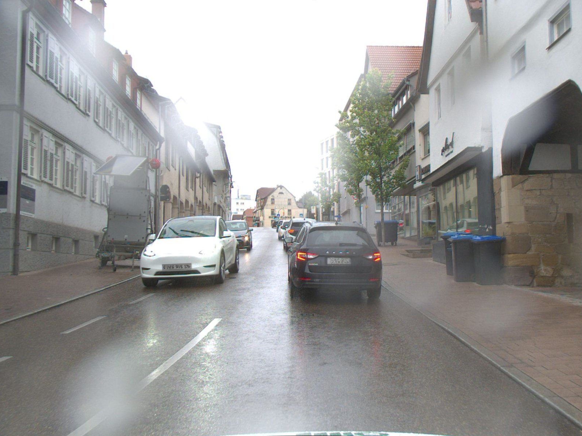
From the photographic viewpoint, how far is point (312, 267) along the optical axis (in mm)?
10468

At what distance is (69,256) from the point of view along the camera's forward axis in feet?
65.6

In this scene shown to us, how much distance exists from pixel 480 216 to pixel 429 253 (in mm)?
7921

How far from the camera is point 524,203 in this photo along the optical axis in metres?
12.9

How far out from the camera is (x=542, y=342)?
6941 mm

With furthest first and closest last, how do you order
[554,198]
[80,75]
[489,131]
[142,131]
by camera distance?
1. [142,131]
2. [80,75]
3. [489,131]
4. [554,198]

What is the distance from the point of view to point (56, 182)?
19.3m

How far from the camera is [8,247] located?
15.5 m

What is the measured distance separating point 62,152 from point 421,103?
17994 mm

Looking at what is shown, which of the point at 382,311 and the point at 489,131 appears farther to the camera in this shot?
the point at 489,131

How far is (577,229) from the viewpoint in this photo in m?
13.1

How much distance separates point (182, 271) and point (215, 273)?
778 millimetres

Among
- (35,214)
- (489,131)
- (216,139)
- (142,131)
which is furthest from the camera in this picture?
(216,139)

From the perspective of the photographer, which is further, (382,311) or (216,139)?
(216,139)

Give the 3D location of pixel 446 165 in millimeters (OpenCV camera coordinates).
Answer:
(4505, -1453, 16841)

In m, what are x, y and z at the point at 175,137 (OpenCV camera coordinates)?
(-7.89, -5.28, 40.40)

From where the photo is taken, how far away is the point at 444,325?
28.1 ft

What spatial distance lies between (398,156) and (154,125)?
15.7m

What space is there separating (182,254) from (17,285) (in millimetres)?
3631

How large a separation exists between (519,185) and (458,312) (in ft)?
16.5

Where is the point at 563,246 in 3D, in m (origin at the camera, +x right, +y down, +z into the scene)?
(6.17, 0.61, 13.08)

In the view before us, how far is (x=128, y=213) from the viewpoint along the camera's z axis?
1932cm

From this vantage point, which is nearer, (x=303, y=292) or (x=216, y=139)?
(x=303, y=292)
